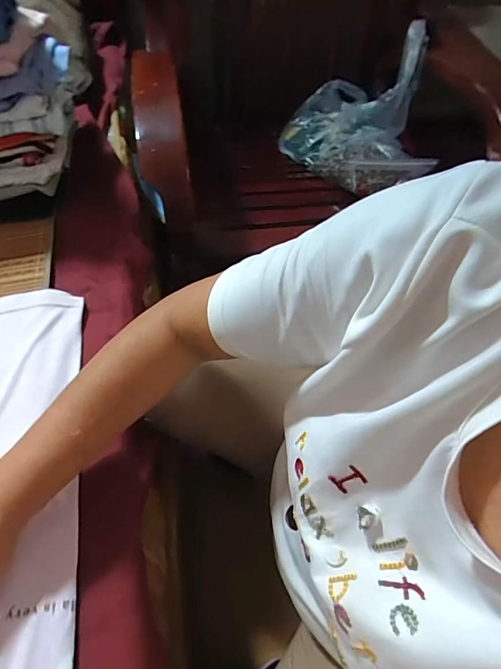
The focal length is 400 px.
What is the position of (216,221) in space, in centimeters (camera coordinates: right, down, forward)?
(-6.7, -22.2, 79.6)

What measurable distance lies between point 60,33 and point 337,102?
596 mm

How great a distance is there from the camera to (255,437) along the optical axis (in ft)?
1.554

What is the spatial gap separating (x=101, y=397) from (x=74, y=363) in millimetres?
139

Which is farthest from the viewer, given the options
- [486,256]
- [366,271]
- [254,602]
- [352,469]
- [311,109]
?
[311,109]

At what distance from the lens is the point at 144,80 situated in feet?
2.310

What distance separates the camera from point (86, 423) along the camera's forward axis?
351 mm

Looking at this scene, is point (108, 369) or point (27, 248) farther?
point (27, 248)

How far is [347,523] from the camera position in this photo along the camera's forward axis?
11.43 inches

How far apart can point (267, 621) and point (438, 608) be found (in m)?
0.596

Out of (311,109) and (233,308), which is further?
(311,109)

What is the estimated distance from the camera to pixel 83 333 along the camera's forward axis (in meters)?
0.516

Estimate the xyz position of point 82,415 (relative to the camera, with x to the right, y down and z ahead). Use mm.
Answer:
(-146, 70, 351)

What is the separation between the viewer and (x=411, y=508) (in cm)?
25.3

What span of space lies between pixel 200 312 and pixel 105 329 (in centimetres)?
22.0

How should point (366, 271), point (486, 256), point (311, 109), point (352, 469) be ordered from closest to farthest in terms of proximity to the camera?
point (486, 256) → point (366, 271) → point (352, 469) → point (311, 109)

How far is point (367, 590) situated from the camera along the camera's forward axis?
26.1 centimetres

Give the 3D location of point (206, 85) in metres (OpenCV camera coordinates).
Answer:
(-0.108, -0.606, 0.985)

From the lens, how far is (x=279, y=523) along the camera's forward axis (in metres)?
0.435

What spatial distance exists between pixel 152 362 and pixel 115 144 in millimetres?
545

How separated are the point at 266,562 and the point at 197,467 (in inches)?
8.47

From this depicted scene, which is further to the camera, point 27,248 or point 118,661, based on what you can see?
point 27,248

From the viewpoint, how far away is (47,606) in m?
0.343
